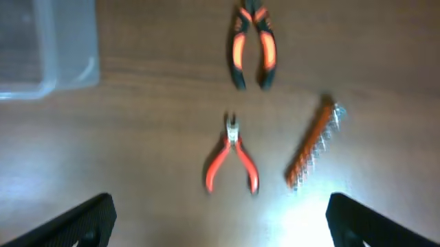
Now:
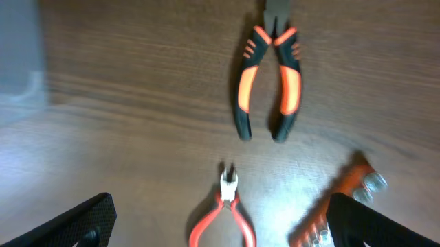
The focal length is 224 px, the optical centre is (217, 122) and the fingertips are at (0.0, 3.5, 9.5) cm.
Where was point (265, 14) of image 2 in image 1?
[245, 0]
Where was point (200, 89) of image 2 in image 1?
[206, 58]
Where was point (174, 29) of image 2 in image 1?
[186, 18]
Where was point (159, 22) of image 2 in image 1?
[176, 14]
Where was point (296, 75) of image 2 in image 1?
[271, 39]
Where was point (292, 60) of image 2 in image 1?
[267, 29]
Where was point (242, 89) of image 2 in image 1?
[236, 51]
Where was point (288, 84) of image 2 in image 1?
[267, 46]
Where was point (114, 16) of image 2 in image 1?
[146, 12]
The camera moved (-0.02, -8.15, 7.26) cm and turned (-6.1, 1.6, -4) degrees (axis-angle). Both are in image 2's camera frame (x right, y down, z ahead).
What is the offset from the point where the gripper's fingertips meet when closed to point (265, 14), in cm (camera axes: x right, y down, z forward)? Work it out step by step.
Match in image 1: (245, 0)
Lens distortion: small
With the camera's turn undone = (245, 0) rotated by (6.1, -1.6, 4) degrees = (250, -30)
Shift in y = -30 - 14 = -44 px
Pixels from centre = -30 - 122 = -152 px
Depth = (focal length * move down - pixels from centre * move ahead) / shift = (224 * (-8.15) - (-152) * 7.26) / (-44) = (-1825.6 - (-1103.52)) / (-44) = -722.08 / (-44) = 16.4 cm
Right of the camera = (x - centre x) * depth / focal length = (265 - 217) * 16.4 / 224 = 3.5 cm
Down from the camera = (y - centre y) * depth / focal length = (14 - 122) * 16.4 / 224 = -7.9 cm
Offset = (right, down, depth) - fingertips = (3.5, -7.9, 16.4) - (0.0, 3.5, 9.5) = (3.5, -11.4, 6.9) cm
Between the fingers? no
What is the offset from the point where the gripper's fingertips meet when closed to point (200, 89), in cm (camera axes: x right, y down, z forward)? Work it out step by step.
Match in image 1: (206, 58)
Lens distortion: small
With the camera's turn undone = (206, 58) rotated by (6.1, -1.6, 4) degrees = (205, 30)
Shift in y = 30 - 89 = -59 px
Pixels from centre = 30 - 122 = -92 px
Depth = (focal length * move down - pixels from centre * move ahead) / shift = (224 * (-8.15) - (-92) * 7.26) / (-59) = (-1825.6 - (-667.92)) / (-59) = -1157.68 / (-59) = 19.6 cm
Right of the camera = (x - centre x) * depth / focal length = (200 - 217) * 19.6 / 224 = -1.5 cm
Down from the camera = (y - centre y) * depth / focal length = (89 - 122) * 19.6 / 224 = -2.9 cm
Offset = (right, down, depth) - fingertips = (-1.5, -2.9, 19.6) - (0.0, 3.5, 9.5) = (-1.5, -6.4, 10.1) cm
Between the fingers? no
